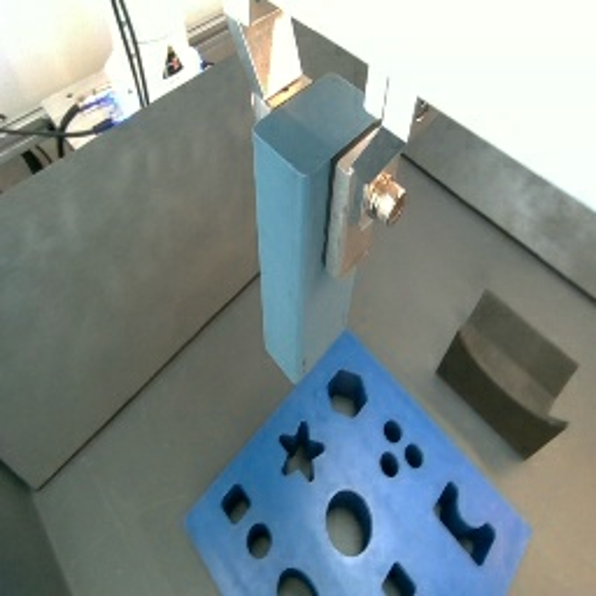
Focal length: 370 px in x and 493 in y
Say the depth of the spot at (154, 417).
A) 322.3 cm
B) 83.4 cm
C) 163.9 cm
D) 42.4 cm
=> D)
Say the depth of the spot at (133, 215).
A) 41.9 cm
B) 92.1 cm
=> A)
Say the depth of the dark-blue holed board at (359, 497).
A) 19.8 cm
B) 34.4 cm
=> B)
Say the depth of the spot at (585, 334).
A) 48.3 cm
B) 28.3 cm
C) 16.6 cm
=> A)
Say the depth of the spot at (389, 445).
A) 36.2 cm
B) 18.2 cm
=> A)
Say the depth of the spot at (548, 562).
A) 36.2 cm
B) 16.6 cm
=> A)
